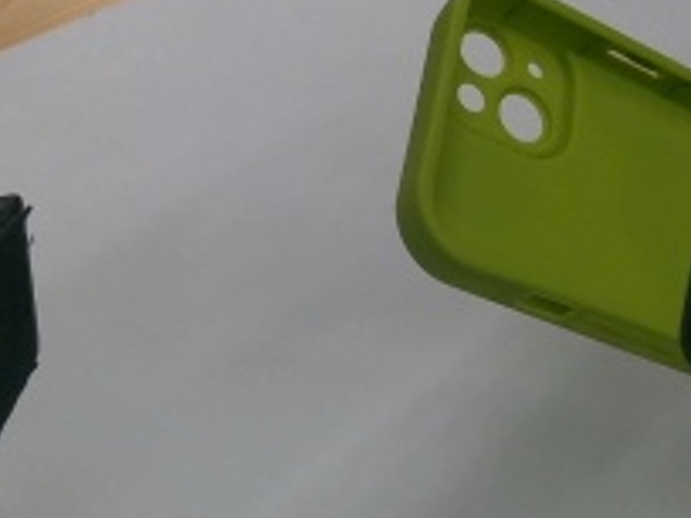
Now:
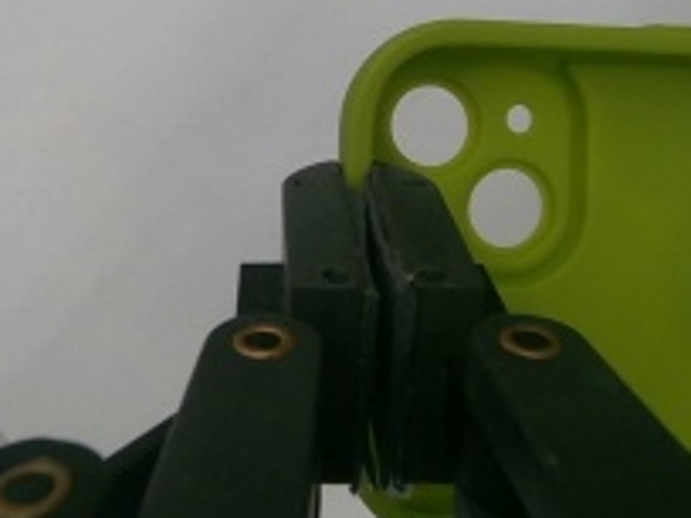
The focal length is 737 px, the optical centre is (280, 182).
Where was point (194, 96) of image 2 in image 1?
[205, 159]
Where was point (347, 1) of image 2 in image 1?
[353, 121]
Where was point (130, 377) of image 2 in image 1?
[84, 373]
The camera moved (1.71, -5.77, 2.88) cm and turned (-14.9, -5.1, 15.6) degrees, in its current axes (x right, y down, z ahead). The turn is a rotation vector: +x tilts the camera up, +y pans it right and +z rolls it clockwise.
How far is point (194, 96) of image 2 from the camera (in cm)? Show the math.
In image 1: (205, 159)
Lens distortion: small
Corrected for the turn = (205, 159) rotated by (14.9, 5.1, -15.6) degrees = (239, -23)
Disparity in y = -23 - 96 = -119 px
Pixels from centre = -23 - 182 = -205 px
Depth = (focal length * move down - pixels from centre * move ahead) / disparity = (737 * (-5.77) - (-205) * 2.88) / (-119) = (-4252.49 - (-590.4)) / (-119) = -3662.09 / (-119) = 30.8 cm
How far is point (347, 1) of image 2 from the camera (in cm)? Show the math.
In image 1: (353, 121)
Lens distortion: small
Corrected for the turn = (353, 121) rotated by (14.9, 5.1, -15.6) degrees = (378, -109)
Disparity in y = -109 - 1 = -110 px
Pixels from centre = -109 - 182 = -291 px
Depth = (focal length * move down - pixels from centre * move ahead) / disparity = (737 * (-5.77) - (-291) * 2.88) / (-110) = (-4252.49 - (-838.08)) / (-110) = -3414.41 / (-110) = 31.0 cm
